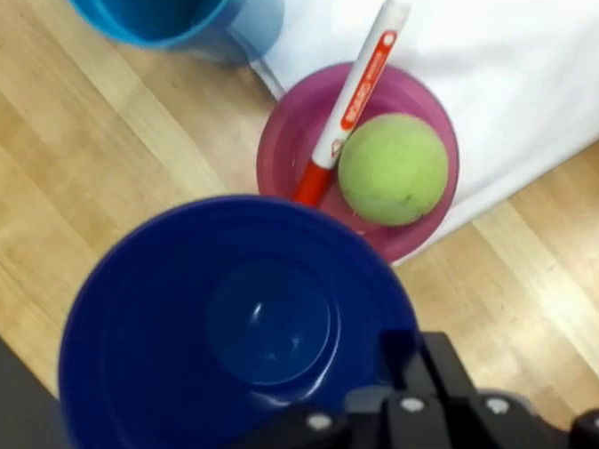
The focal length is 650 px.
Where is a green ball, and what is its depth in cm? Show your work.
Pixel: (394, 169)
Edge pixels: (345, 198), (441, 141)
Size in the image = sqrt((441 - 345)**2 + (198 - 141)**2) = 112 px
Actual size ~ 6.3 cm
Depth = focal length * actual size / size in the image = 650 * 6.3 / 112 = 36.6 cm
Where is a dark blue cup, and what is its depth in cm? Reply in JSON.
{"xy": [151, 344], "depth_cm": 20.2}
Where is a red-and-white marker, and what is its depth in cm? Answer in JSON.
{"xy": [355, 99], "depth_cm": 37.4}
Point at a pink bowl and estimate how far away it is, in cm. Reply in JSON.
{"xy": [283, 162], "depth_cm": 40.6}
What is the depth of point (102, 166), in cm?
45.6
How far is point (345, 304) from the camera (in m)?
0.205
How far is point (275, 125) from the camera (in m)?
0.395
